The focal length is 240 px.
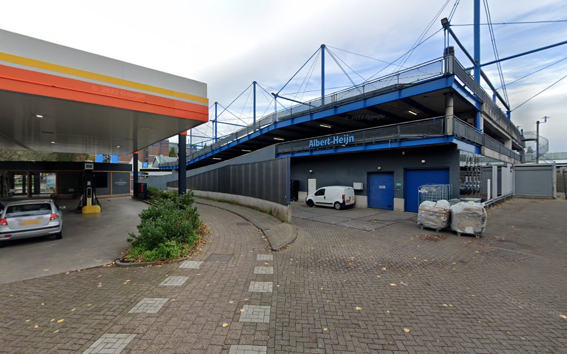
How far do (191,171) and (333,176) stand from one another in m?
15.3

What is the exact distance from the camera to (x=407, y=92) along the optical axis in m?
14.8

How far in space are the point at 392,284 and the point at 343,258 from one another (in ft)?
5.52

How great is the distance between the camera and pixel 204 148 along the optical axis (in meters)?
34.8

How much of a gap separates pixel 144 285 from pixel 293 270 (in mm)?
3043

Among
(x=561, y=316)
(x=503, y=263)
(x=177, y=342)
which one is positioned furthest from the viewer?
(x=503, y=263)

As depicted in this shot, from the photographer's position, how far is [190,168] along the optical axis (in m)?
40.8

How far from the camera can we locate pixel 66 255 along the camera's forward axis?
6402 millimetres

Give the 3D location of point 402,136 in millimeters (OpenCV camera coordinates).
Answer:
(7203, -2457, 14555)

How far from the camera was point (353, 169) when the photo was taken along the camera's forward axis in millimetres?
18641

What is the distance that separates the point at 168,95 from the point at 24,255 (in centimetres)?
587

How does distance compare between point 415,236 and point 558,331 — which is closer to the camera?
point 558,331

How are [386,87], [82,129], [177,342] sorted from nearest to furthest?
[177,342], [82,129], [386,87]

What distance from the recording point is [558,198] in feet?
75.7

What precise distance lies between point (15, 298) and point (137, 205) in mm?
14171

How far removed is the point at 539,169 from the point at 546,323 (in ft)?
97.2

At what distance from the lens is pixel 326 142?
18969 mm

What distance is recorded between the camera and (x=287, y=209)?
11.0m

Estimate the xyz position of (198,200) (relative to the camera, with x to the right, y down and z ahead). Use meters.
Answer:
(-7.18, 1.99, 20.38)

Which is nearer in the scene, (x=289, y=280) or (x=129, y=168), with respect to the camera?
(x=289, y=280)

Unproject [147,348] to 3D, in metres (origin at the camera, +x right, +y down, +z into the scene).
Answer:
(-1.66, 2.09, 2.94)

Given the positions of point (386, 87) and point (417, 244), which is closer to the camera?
point (417, 244)

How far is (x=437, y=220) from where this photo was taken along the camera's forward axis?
9.56 meters
